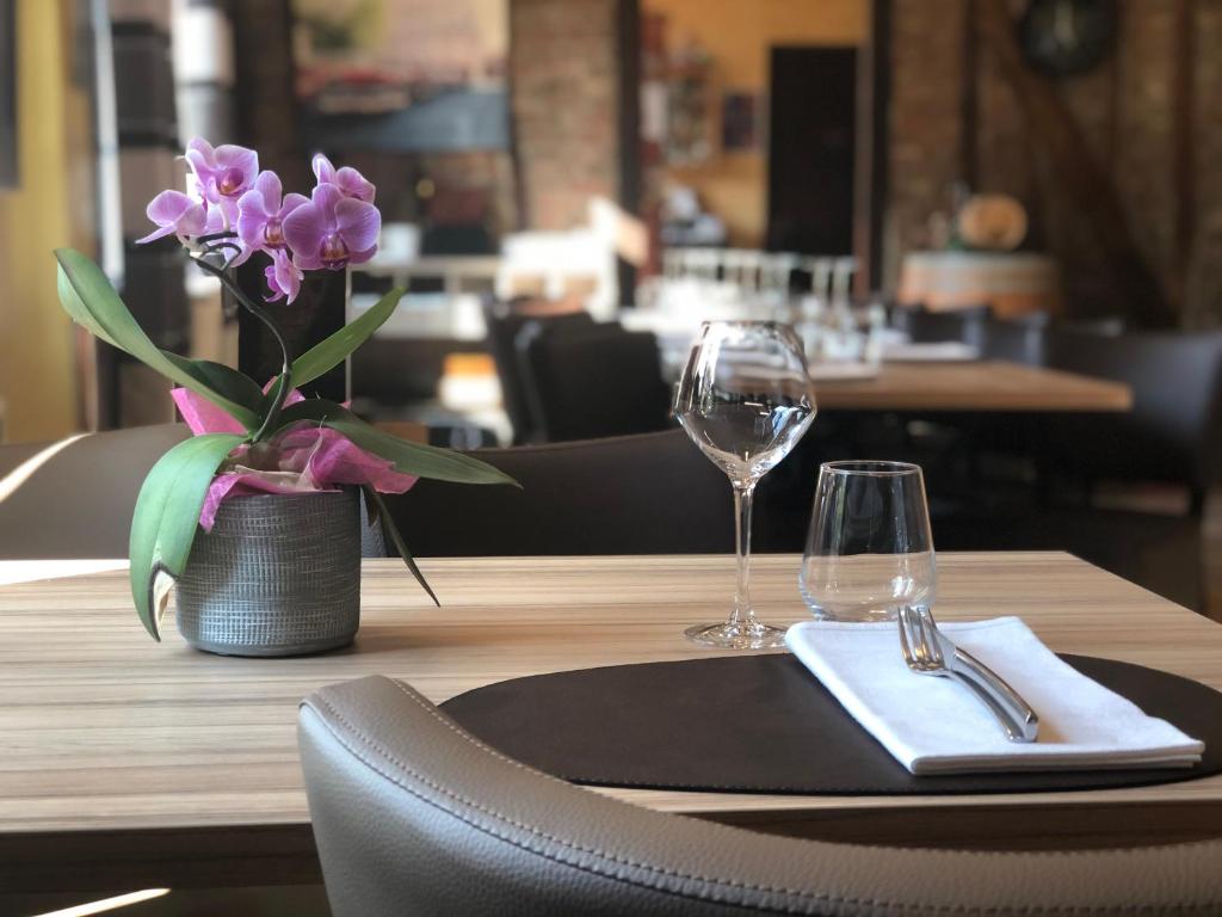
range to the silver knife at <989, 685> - 1.4 metres
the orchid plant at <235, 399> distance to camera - 1.6 metres
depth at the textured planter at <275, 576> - 1.5 metres
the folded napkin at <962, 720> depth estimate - 1.4 metres
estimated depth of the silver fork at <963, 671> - 1.5 metres
